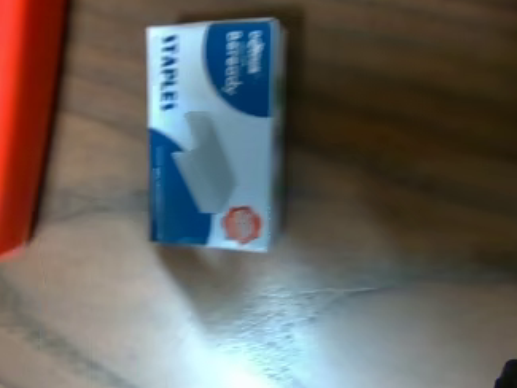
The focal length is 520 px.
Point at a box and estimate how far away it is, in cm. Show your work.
Location: (215, 61)
Endpoints: (215, 23), (215, 247)
Span in the image = 247 - 23 = 224 px
Physical span ≈ 5.0 cm
Depth = focal length * physical span / span in the image = 520 * 5.0 / 224 = 11.6 cm
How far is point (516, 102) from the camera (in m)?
0.11
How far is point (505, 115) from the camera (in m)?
0.12
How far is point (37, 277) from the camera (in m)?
0.15
